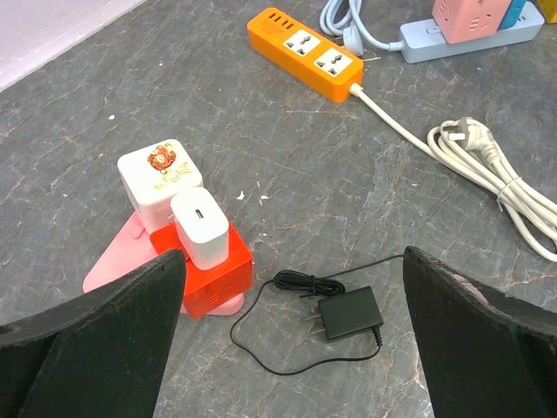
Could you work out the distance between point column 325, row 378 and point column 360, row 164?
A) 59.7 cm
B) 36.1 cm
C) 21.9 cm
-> C
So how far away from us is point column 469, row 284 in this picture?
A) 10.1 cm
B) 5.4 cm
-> A
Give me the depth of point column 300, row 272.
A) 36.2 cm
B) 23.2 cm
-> A
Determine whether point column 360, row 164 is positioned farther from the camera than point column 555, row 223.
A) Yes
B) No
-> A
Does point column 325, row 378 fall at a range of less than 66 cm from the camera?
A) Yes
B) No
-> A
